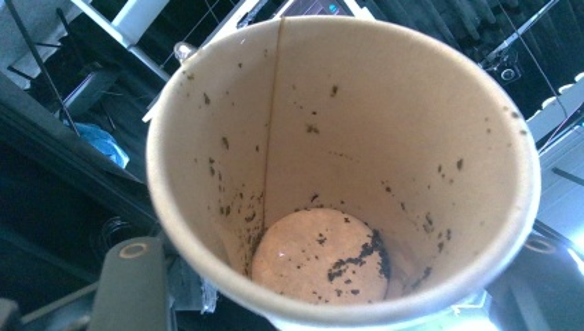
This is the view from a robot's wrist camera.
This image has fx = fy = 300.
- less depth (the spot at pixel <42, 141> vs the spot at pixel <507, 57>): The spot at pixel <42, 141>.
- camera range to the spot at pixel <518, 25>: 2.11 meters.
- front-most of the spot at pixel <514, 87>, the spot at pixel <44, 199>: The spot at pixel <44, 199>.
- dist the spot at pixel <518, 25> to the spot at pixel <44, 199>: 2.93 meters.
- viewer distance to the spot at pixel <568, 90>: 2.24 meters.
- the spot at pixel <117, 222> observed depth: 1.18 meters.
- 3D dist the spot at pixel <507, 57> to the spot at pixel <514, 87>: 0.24 meters.
